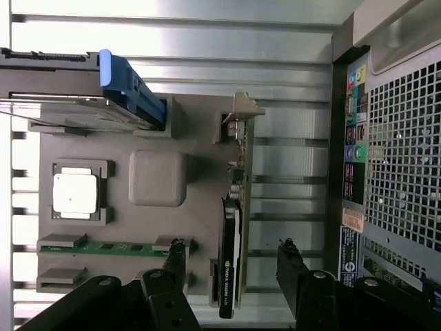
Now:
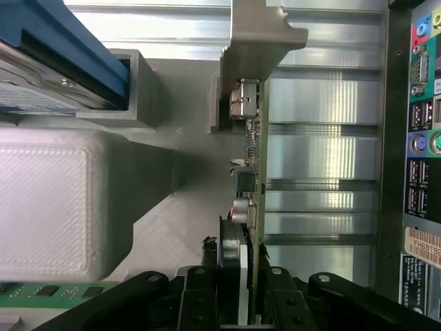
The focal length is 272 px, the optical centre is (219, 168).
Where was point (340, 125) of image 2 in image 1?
[303, 139]
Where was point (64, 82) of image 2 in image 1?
[140, 120]
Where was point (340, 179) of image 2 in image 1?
[302, 176]
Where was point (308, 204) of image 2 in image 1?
[280, 193]
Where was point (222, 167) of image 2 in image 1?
[222, 166]
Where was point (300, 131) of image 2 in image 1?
[276, 143]
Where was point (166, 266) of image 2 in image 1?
[183, 233]
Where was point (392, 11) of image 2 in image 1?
[334, 66]
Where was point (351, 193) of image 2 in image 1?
[310, 185]
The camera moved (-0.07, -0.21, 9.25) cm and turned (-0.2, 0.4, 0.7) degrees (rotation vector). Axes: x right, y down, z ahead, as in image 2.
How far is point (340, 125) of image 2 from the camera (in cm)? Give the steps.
Match in image 1: (303, 139)
Lens distortion: small
Corrected for the turn = (303, 139) rotated by (0.2, -0.4, -0.7) degrees = (301, 137)
Parallax in x = 301 - 340 = -39 px
Pixels from centre = 301 - 219 = 82 px
Depth = (focal length * move right - pixels from centre * move ahead) / parallax = (272 * (-0.07) - 82 * 9.25) / (-39) = (-19.04 - 758.5) / (-39) = -777.54 / (-39) = 19.9 cm
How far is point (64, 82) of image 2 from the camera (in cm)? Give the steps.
Match in image 1: (140, 120)
Lens distortion: small
Corrected for the turn = (140, 120) rotated by (0.2, -0.4, -0.7) degrees = (137, 120)
Parallax in x = 137 - 64 = 73 px
Pixels from centre = 137 - 219 = -82 px
Depth = (focal length * move right - pixels from centre * move ahead) / parallax = (272 * (-0.07) - (-82) * 9.25) / 73 = (-19.04 - (-758.5)) / 73 = 739.46 / 73 = 10.1 cm
